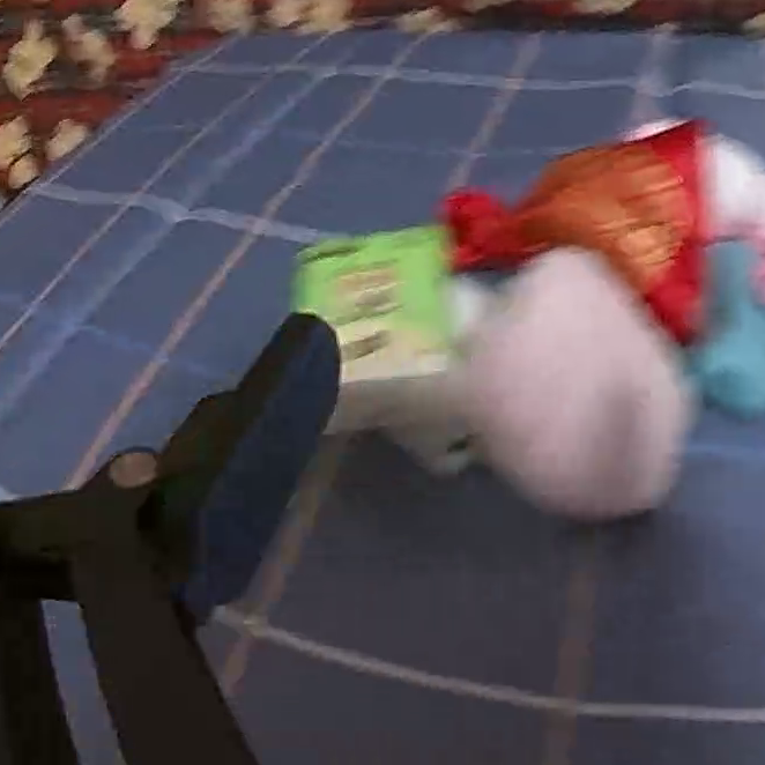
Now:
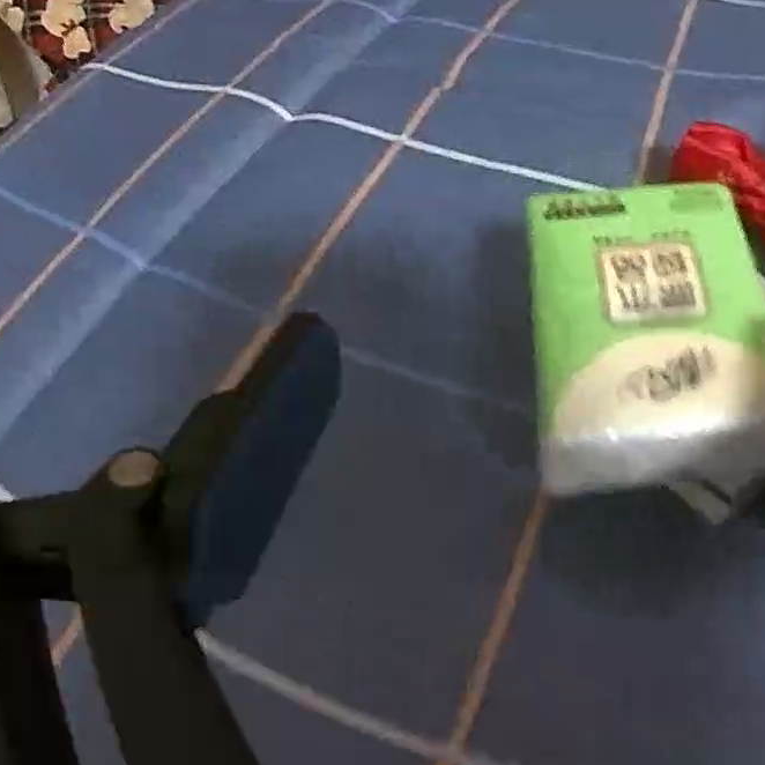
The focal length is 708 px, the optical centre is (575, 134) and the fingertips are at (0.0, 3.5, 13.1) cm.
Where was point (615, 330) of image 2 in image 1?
[336, 324]
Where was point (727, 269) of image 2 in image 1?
[417, 280]
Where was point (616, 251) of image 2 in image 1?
[347, 275]
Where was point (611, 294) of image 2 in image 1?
[339, 302]
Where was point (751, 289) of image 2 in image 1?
[430, 291]
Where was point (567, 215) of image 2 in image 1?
[322, 257]
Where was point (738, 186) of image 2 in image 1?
[483, 232]
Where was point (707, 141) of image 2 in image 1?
[464, 202]
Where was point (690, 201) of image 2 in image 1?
[408, 240]
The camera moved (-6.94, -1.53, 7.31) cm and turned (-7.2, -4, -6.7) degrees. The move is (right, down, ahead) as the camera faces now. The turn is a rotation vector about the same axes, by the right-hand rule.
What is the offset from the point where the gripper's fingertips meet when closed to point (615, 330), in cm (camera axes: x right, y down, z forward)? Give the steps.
Same point in image 1: (336, 324)
Lens distortion: too large to triangulate
Depth by eye ≈ 13.3 cm
Right of the camera = (x − centre x) × depth / focal length = (615 − 575) × 13.3 / 708 = 0.8 cm
Down from the camera = (y − centre y) × depth / focal length = (330 − 134) × 13.3 / 708 = 3.7 cm
From the fingertips = (right, down, depth) − fingertips = (0.8, 3.7, 13.3) − (0.0, 3.5, 13.1) = (0.8, 0.2, 0.2) cm
Between the fingers? yes
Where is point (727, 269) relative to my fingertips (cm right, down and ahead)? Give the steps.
Same point in image 1: (417, 280)
Lens distortion: small
Corrected for the turn = (417, 280) rotated by (7.2, 4, 6.7) degrees = (460, 172)
Shift in x = 460 − 727 = -267 px
Pixels from centre = 460 − 575 = -115 px
Depth = (focal length × move right − pixels from centre × move ahead) / shift = (708 × (-6.94) − (-115) × 7.31) / (-267) = (-4913.52 − (-840.65)) / (-267) = -4072.87 / (-267) = 15.3 cm
Right of the camera ≈ 3.4 cm
Down from the camera ≈ 3.0 cm
From the fingertips = (right, down, depth) − fingertips = (3.4, 3.0, 15.3) − (0.0, 3.5, 13.1) = (3.4, -0.5, 2.2) cm
Between the fingers? no
